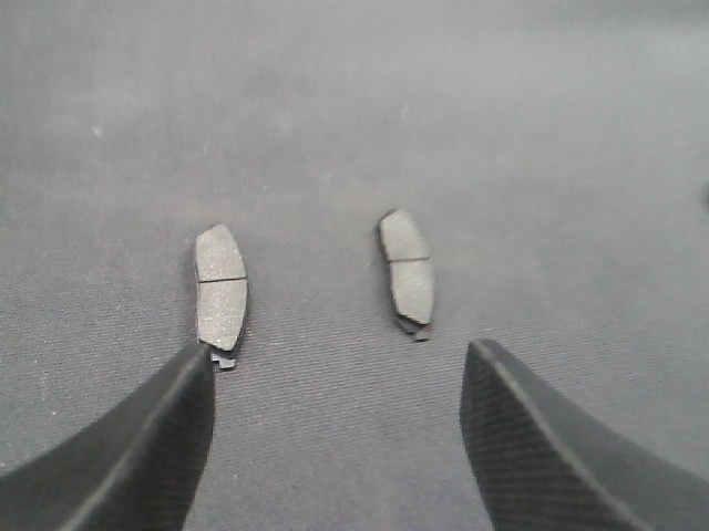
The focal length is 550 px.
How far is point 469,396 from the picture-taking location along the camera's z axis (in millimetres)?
117

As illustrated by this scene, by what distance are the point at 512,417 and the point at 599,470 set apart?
23 millimetres

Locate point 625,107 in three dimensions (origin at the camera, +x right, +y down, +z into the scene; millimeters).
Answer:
(311, -146, 593)

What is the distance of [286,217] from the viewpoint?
0.44m

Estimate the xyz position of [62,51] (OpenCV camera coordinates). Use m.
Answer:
(-0.257, -0.179, 0.514)

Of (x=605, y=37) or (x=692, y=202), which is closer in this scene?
(x=692, y=202)

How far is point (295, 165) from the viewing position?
476 mm

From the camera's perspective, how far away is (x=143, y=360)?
0.36 m

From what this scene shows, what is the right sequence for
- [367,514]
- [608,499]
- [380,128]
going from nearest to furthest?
[608,499] → [367,514] → [380,128]

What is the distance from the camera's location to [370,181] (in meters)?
0.48

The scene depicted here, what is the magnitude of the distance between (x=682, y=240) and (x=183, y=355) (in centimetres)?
51.0

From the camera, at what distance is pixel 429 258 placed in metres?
0.42

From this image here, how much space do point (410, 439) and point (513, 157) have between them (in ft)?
0.96

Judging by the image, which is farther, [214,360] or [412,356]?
[412,356]

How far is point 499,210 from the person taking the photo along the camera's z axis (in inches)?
18.93

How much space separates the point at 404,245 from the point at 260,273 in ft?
0.38

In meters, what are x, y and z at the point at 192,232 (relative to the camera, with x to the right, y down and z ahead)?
(-0.112, -0.007, 0.420)

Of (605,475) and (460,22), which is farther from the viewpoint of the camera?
(460,22)

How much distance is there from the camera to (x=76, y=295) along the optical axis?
0.38 m

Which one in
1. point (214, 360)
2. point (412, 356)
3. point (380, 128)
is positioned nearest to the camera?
point (214, 360)

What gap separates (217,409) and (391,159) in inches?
10.47

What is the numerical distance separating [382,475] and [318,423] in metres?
0.05

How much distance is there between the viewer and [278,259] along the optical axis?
0.42m
